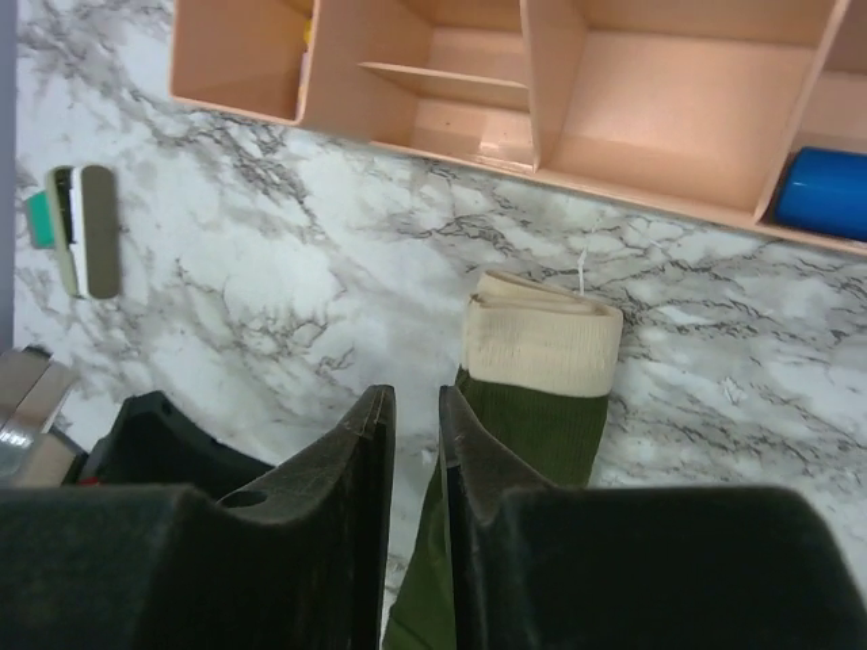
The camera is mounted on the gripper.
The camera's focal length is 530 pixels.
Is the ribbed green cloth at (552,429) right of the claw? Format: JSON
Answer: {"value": true}
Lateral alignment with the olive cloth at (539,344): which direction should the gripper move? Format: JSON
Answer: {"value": "right"}
